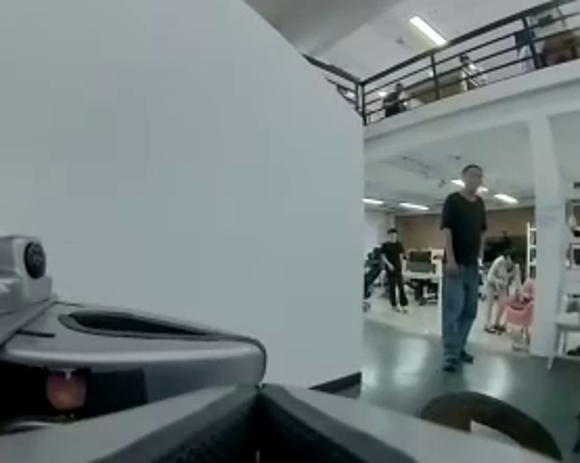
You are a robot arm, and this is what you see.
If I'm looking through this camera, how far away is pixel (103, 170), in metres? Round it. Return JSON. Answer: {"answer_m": 1.12}
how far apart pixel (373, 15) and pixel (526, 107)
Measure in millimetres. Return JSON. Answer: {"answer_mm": 3041}
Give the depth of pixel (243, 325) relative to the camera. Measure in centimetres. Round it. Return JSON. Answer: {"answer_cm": 161}
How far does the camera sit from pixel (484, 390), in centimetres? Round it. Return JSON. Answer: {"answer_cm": 204}
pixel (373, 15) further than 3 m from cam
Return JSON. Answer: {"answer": true}
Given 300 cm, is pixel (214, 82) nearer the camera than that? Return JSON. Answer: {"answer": true}
